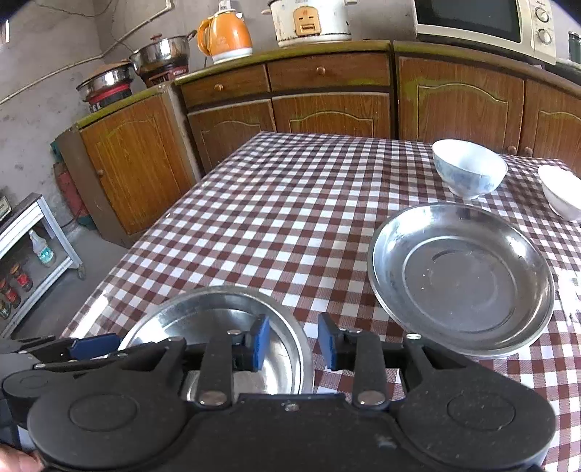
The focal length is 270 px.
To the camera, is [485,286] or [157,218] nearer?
[485,286]

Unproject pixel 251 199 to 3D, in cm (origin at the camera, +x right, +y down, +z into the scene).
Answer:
(-6.7, -9.0, 43.4)

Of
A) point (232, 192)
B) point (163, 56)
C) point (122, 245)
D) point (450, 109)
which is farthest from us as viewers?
point (122, 245)

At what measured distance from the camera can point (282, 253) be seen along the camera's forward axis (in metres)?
0.330

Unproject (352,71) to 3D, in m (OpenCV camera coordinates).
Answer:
(0.170, -0.507, 0.613)

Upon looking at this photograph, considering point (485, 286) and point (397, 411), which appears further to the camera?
point (485, 286)

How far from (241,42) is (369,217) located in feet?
2.927

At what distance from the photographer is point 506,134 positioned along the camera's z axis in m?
0.515

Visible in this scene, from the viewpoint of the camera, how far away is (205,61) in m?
0.933

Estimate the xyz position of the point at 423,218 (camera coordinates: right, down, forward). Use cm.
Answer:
(16.1, -4.4, 30.1)

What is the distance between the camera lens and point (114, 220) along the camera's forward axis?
3.453ft

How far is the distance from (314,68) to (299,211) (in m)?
0.540

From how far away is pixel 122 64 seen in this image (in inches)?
33.22

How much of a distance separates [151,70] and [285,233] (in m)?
1.116

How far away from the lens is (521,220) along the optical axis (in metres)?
0.301

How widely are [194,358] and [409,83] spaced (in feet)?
2.528

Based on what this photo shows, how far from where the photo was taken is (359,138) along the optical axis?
1.980 ft

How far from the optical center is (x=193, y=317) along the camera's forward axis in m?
0.225

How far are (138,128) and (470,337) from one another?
1139mm

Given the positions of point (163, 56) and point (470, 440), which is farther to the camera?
point (163, 56)

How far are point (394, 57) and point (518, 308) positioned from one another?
2.223 feet

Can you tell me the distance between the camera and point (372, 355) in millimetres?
76

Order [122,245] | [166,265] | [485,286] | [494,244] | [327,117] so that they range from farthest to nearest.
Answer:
[122,245]
[327,117]
[166,265]
[494,244]
[485,286]
